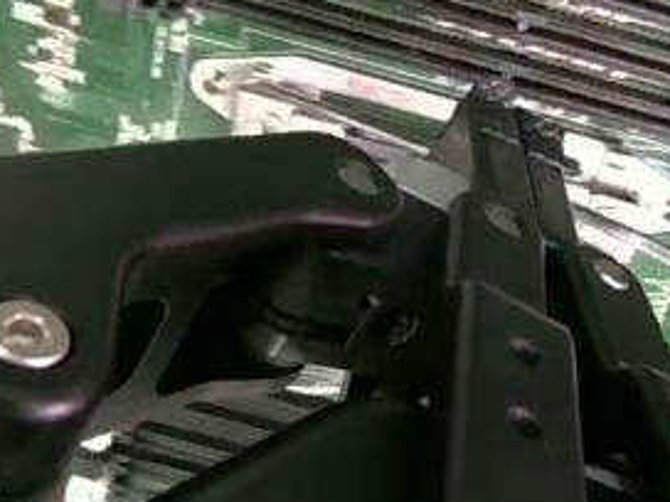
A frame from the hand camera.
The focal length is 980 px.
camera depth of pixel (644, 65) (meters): 0.173
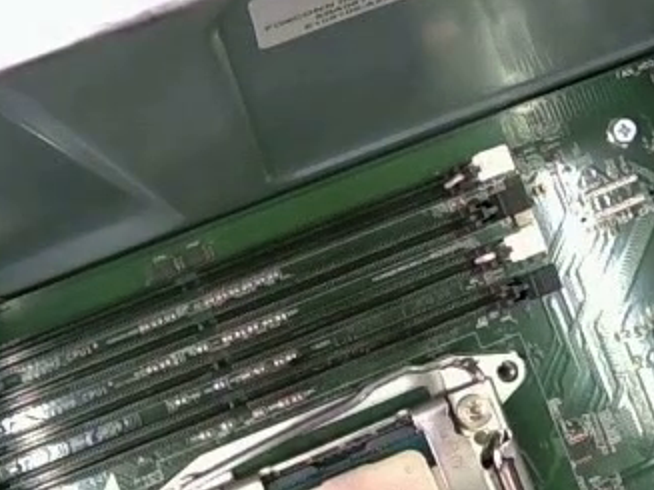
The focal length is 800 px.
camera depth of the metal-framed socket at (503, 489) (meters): 0.191
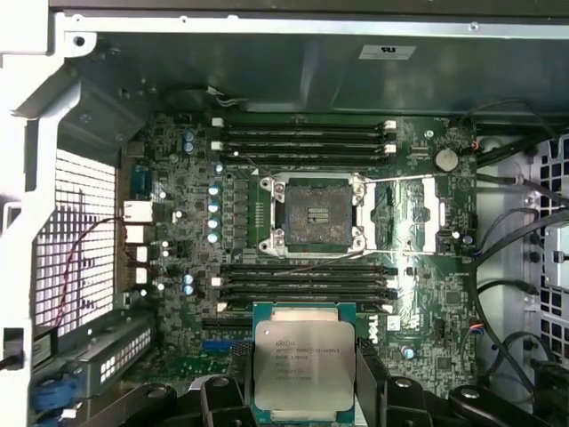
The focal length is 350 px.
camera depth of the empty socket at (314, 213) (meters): 0.310
